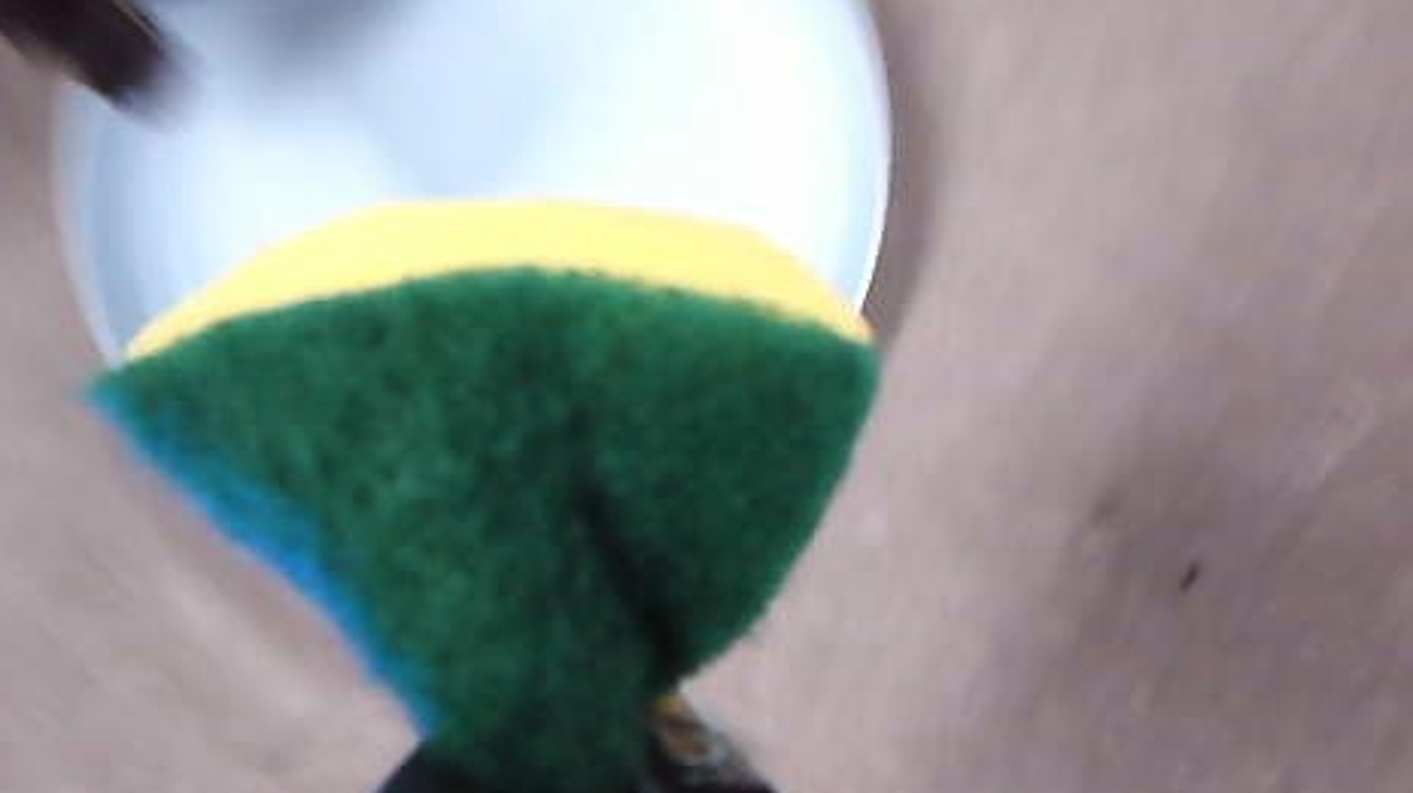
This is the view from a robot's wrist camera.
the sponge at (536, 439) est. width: 45 mm
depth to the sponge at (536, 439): 96 mm
